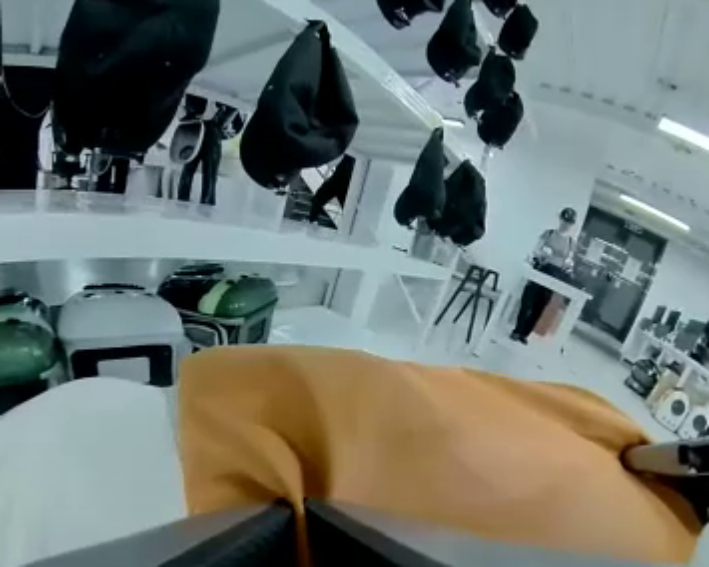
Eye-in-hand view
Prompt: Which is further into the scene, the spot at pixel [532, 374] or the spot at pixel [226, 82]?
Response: The spot at pixel [532, 374]

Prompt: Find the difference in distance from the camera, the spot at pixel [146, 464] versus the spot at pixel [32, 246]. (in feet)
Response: ~0.4 feet

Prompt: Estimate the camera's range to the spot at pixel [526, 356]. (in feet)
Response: ~9.2 feet

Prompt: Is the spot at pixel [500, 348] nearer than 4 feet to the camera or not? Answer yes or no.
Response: No

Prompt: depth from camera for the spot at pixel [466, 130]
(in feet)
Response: ~15.1 feet

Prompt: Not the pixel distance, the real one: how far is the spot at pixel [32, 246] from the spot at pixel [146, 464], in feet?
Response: ~1.2 feet

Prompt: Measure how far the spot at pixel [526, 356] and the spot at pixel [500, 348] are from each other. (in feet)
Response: ~1.1 feet

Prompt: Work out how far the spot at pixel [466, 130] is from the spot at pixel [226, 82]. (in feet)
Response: ~15.3 feet

